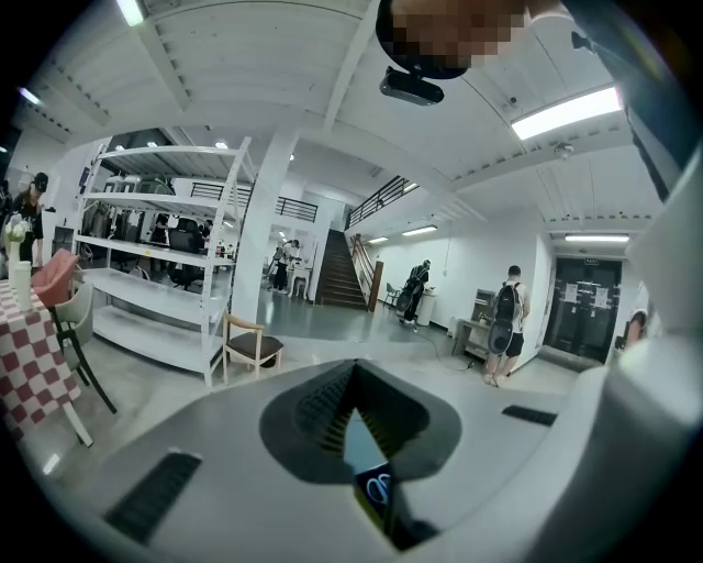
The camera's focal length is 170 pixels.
the spot at [249, 283] range from camera: 1.5 m
the spot at [235, 262] z-depth: 1.4 m
nearer item, the spot at [417, 156] vs the spot at [449, 283]: the spot at [417, 156]
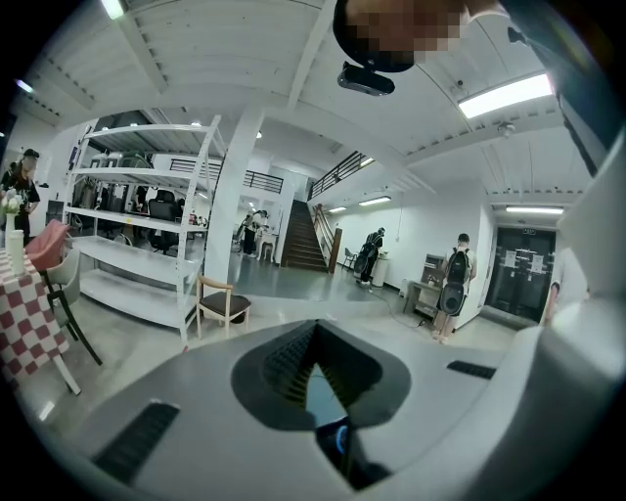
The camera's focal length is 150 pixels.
the spot at [350, 183] range from camera: 3.5 m
the spot at [282, 308] z-depth: 1.7 m
nearer item, the spot at [310, 217] vs the spot at [246, 241]: the spot at [246, 241]
